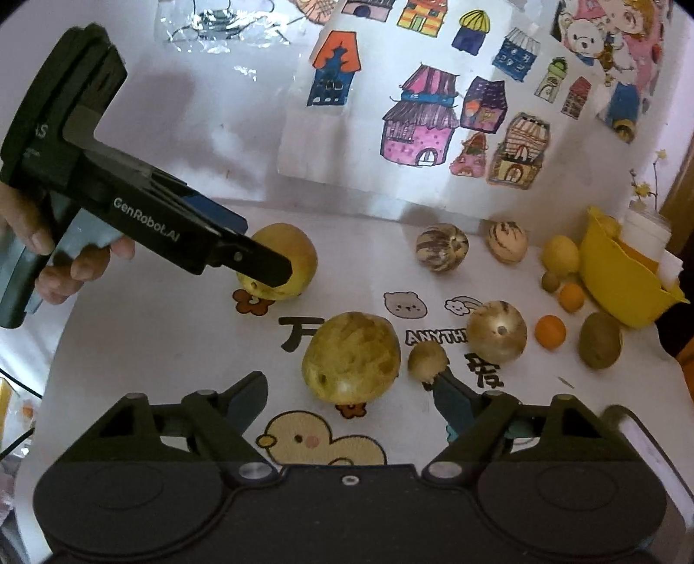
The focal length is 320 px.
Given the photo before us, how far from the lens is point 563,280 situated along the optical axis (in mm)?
387

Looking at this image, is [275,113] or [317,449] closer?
[317,449]

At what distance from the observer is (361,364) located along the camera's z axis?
0.519 feet

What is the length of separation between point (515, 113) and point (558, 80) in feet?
0.264

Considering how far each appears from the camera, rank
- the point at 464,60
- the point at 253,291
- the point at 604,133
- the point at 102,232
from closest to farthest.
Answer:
1. the point at 102,232
2. the point at 253,291
3. the point at 464,60
4. the point at 604,133

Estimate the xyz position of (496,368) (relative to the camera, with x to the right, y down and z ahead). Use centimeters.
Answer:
(11.8, 5.7, 24.0)

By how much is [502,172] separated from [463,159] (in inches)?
2.48

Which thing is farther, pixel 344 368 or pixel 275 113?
pixel 275 113

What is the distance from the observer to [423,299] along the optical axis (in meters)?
0.282

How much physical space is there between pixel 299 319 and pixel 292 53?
0.767 feet

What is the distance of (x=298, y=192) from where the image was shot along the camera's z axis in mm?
325

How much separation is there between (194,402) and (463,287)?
281 mm

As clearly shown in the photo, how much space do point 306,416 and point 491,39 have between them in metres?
0.368

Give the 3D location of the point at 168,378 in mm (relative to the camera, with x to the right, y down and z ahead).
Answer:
(-110, 48, 169)

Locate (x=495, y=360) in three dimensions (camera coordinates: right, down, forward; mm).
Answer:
(110, 47, 227)

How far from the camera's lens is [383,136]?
29.3 cm

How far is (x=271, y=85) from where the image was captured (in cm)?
24.2

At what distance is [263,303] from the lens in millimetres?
233

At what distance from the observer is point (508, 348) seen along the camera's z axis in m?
0.219

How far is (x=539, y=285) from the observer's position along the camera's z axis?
1.180 feet

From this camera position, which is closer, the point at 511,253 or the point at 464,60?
the point at 464,60

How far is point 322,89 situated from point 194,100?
121 mm

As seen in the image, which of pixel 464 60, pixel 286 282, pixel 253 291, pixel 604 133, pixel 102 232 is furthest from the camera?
pixel 604 133
